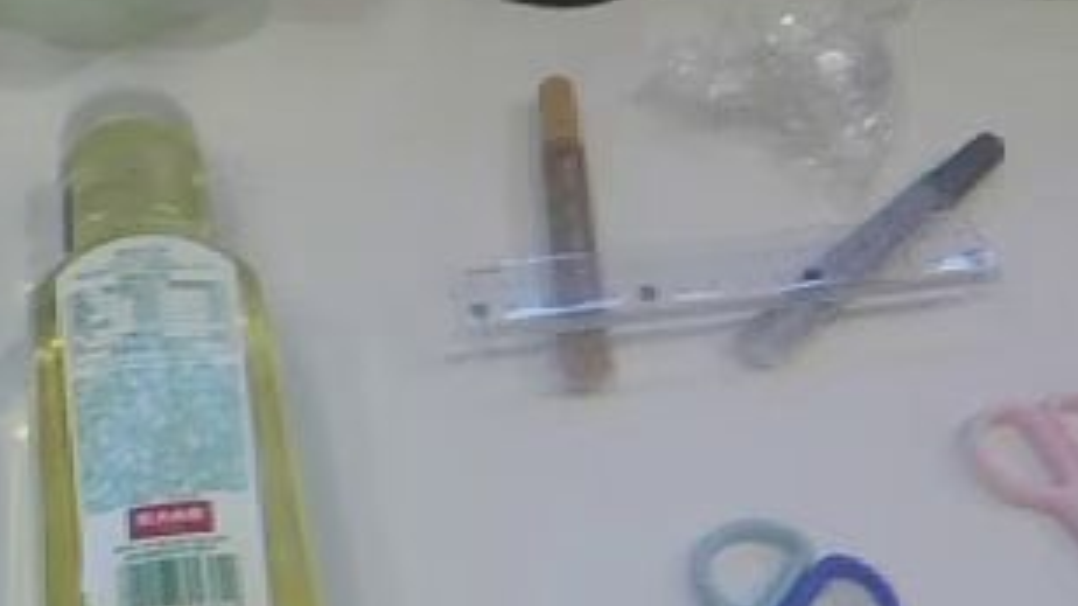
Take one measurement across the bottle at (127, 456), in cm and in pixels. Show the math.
True size ≈ 5.6 cm
Endpoints: (40, 461), (288, 447)
Size in the image = √((288 − 40)² + (461 − 447)²) = 248 px
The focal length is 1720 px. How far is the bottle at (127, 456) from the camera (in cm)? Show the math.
Distance = focal length × true size / size in the image = 1720 × 5.6 / 248 = 38.8 cm
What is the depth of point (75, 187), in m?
0.467
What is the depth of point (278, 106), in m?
0.556
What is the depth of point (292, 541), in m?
0.378
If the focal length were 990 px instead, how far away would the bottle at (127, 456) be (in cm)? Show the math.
Distance = focal length × true size / size in the image = 990 × 5.6 / 248 = 22.4 cm
